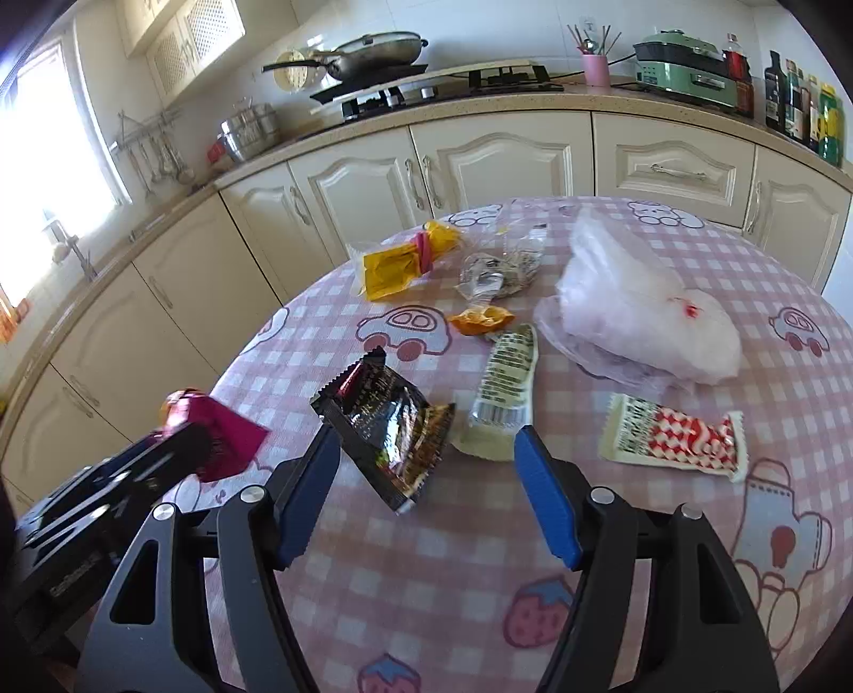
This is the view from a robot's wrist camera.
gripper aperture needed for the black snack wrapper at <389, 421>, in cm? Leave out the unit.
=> 4.3
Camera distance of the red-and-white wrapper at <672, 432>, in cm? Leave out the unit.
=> 11.1
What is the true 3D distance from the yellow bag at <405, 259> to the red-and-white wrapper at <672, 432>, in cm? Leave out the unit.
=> 19.3
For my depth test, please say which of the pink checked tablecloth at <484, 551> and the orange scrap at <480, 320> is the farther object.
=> orange scrap
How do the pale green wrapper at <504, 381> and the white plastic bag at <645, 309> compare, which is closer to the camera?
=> white plastic bag
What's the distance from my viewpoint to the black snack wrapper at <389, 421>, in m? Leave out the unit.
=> 0.143
